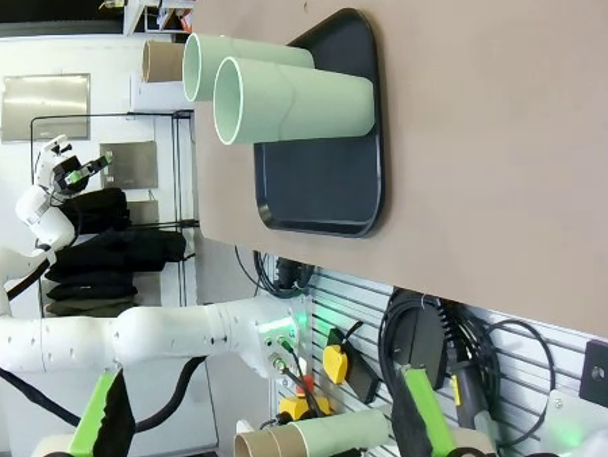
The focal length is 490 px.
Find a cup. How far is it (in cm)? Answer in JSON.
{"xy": [266, 102], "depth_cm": 44.0}
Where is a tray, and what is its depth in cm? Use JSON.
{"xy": [318, 184], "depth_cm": 63.4}
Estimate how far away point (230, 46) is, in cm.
55.9
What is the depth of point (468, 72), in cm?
36.9
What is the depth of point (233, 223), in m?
0.961
